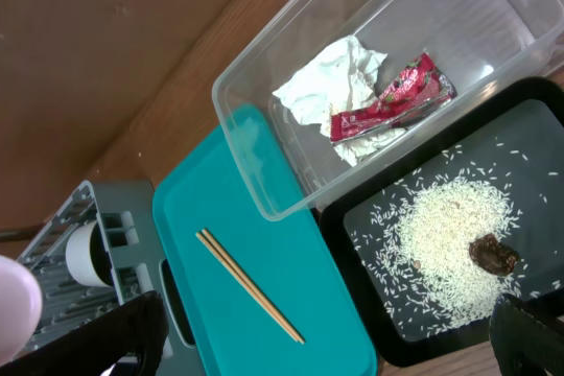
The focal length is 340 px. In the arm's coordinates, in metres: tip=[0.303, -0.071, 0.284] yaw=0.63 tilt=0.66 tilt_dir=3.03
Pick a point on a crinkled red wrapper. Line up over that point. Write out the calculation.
Crinkled red wrapper: at (419, 92)
Spot straight below the gripper: (468, 222)
Gap right in the image ≈ -0.046 m
Gap up in the image ≈ 0.134 m
Image right, in the arm's axes = (cos(yaw), sin(yaw)) = (cos(0.63), sin(0.63)) = (0.808, 0.589)
Image up, in the arm's axes = (-sin(yaw), cos(yaw)) = (-0.589, 0.808)
Move = gap right * image right + gap up * image up = -0.046 * (0.808, 0.589) + 0.134 * (-0.589, 0.808) = (-0.116, 0.081) m
New position = tip + move = (0.303, -0.071) + (-0.116, 0.081) = (0.187, 0.010) m
Distance to move = sqrt((-0.116)^2 + 0.081^2) = 0.141 m
Lined up before the move (within 0.02 m)? 0.141 >= 0.02, so no
